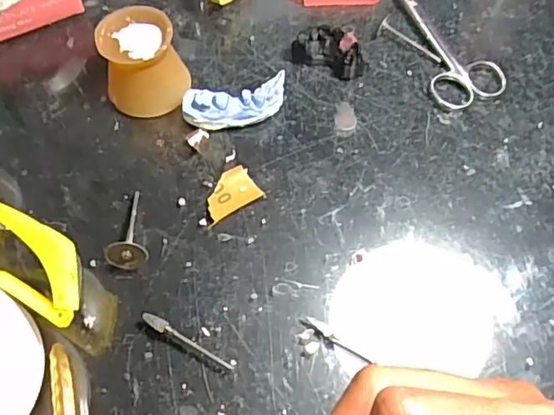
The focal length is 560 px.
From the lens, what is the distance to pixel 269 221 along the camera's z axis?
31.3 cm

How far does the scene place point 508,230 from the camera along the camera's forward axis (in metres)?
0.31

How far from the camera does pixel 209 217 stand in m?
0.31

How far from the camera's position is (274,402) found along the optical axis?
0.873ft

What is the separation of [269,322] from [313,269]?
0.04 metres

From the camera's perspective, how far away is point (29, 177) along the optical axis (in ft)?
1.08

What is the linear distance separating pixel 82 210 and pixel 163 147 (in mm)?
60

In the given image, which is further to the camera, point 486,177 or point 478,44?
point 478,44

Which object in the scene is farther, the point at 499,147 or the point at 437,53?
the point at 437,53

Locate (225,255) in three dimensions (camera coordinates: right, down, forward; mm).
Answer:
(-28, 26, 304)

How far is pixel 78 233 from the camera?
0.31m

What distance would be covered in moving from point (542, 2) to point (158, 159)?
28.9 cm

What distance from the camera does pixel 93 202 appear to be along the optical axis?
0.32m

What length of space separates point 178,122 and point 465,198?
17.7 cm

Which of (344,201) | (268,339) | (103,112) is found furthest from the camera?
(103,112)

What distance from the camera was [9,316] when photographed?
260 mm

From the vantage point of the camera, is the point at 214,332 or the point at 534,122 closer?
the point at 214,332

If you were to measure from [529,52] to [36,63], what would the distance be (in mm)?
330

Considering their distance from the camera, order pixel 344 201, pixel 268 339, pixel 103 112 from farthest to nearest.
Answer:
pixel 103 112 > pixel 344 201 > pixel 268 339

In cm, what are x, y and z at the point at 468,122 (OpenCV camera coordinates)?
(11.8, -5.2, 34.3)

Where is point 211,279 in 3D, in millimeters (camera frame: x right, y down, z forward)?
(-35, 38, 297)

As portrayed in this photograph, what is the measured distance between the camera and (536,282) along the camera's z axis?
29.3cm

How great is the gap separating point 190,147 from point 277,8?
5.11 inches
